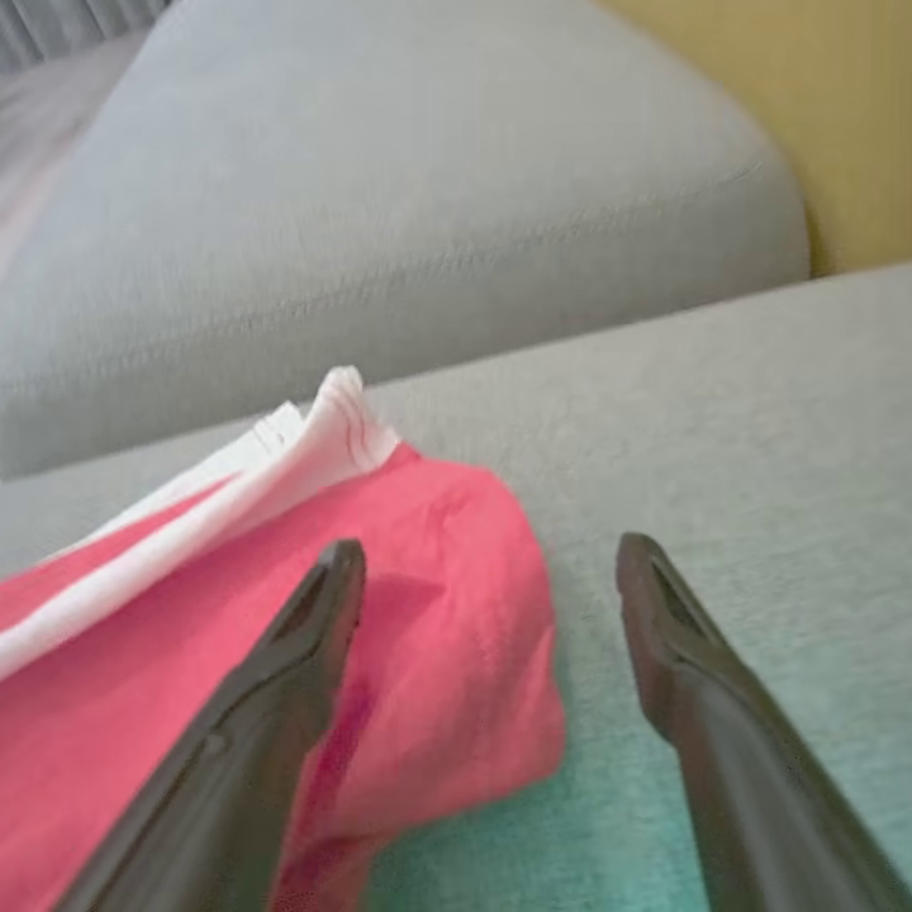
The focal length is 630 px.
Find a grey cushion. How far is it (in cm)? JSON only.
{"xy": [398, 188], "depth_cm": 37.1}
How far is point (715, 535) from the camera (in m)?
0.157
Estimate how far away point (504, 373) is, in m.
0.223
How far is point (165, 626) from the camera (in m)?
0.147
